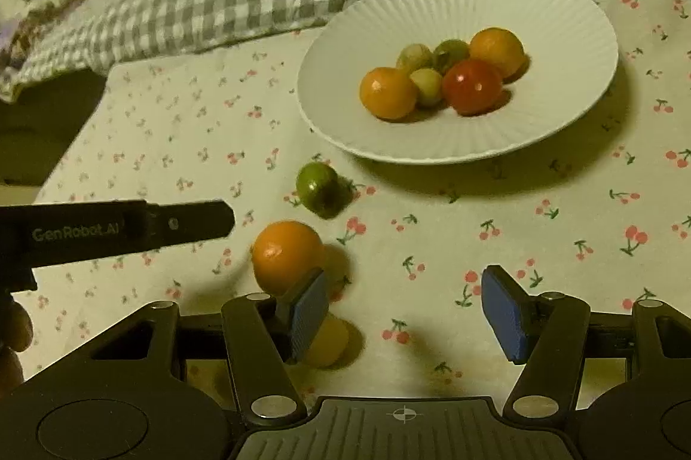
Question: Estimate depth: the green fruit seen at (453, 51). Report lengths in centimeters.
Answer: 28.7 centimeters

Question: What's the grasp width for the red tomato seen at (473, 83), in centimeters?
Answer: 3.5 centimeters

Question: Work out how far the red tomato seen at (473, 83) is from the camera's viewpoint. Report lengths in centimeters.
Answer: 25.9 centimeters

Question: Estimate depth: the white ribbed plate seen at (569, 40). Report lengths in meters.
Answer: 0.276 meters

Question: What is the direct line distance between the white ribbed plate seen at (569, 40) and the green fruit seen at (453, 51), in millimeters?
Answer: 79 millimeters

